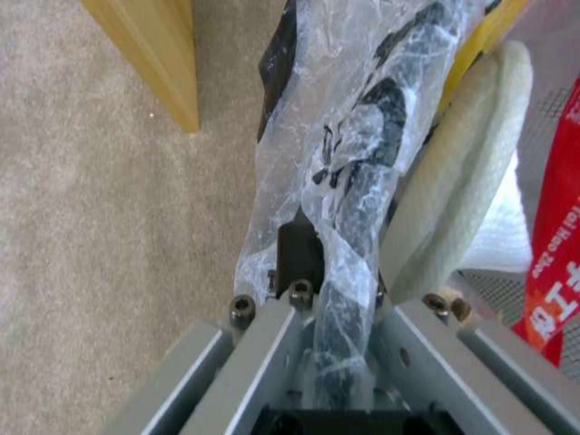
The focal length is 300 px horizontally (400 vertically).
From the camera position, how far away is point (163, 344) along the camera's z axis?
0.45 meters

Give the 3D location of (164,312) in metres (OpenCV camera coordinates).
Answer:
(-0.195, 0.108, 0.458)

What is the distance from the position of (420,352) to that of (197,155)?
465mm

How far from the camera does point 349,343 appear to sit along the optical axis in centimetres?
9.5

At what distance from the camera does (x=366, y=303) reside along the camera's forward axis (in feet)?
0.32

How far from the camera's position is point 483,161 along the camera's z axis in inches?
4.38

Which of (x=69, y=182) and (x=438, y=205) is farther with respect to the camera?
(x=69, y=182)

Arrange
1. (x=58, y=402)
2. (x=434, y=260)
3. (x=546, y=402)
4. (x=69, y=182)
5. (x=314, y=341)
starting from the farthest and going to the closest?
(x=69, y=182) > (x=58, y=402) > (x=434, y=260) > (x=314, y=341) > (x=546, y=402)

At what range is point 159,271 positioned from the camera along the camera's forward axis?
468mm

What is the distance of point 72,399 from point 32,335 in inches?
4.25

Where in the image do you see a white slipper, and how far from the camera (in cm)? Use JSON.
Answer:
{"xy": [465, 174], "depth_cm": 11.6}

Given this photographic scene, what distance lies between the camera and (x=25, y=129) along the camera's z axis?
527 mm

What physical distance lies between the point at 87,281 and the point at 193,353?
0.50 m

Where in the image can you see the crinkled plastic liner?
[357,121]

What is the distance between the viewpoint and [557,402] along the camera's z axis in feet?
0.22

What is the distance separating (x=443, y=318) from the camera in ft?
0.31

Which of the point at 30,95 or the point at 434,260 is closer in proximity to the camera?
the point at 434,260

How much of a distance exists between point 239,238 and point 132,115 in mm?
259

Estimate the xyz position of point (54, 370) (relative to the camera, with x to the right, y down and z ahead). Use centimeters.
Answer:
(-37.1, 17.9, 45.9)
